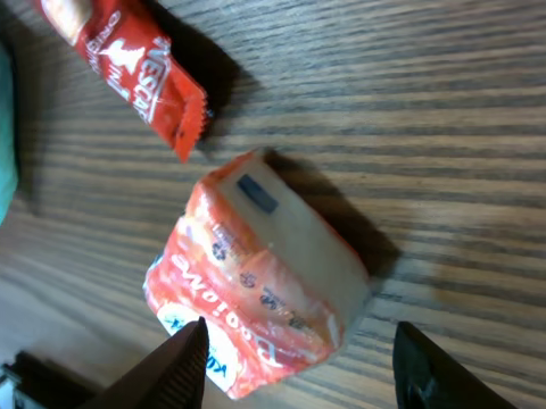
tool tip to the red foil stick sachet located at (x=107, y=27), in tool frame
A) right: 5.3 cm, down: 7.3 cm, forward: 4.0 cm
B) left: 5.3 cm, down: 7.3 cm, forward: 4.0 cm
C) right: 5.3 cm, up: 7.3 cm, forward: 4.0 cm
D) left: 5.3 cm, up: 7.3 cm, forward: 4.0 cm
D) left: 5.3 cm, up: 7.3 cm, forward: 4.0 cm
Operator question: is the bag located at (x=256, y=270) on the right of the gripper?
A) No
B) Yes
A) No
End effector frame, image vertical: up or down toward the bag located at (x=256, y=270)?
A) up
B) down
A) up
